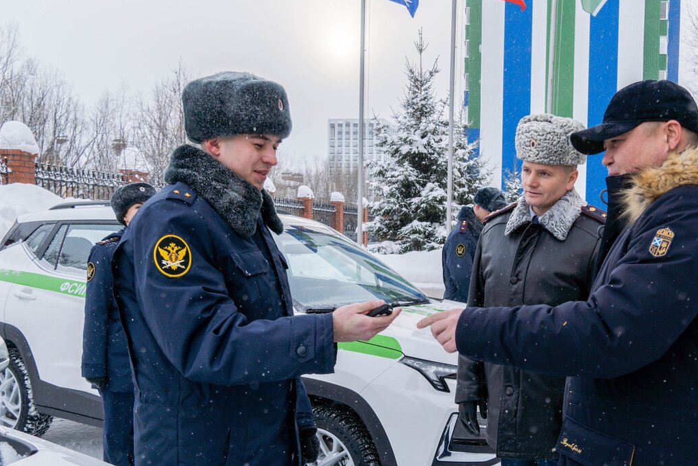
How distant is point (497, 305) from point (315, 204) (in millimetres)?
22494

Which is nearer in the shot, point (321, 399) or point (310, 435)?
point (310, 435)

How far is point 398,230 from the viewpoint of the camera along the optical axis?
55.8ft

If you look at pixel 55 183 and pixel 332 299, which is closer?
pixel 332 299

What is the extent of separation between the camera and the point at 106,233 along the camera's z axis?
4.77 meters

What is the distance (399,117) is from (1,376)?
13.1 metres

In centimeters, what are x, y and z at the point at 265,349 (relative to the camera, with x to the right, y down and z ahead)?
(-22, 31, 164)

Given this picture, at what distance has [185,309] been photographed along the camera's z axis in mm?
1661

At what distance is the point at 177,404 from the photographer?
1838 mm

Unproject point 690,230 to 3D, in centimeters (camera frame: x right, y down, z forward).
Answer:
(87, -1, 156)

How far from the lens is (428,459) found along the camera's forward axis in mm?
3212

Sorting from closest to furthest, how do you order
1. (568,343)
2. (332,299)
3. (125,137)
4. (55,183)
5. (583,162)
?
(568,343) < (583,162) < (332,299) < (55,183) < (125,137)

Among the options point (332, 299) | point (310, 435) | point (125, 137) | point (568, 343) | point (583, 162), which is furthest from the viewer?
point (125, 137)

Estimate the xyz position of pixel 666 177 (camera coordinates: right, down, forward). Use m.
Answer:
(0.87, -0.15, 1.68)

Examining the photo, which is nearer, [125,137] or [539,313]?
[539,313]

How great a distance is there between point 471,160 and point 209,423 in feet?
51.0

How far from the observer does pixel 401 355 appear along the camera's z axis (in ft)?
10.9

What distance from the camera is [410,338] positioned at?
338 cm

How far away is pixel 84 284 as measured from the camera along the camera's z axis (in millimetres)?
4527

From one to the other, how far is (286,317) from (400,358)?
168 cm

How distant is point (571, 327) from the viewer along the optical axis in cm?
166

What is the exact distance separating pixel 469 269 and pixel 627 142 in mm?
4214

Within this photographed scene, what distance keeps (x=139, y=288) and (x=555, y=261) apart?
1.75 m
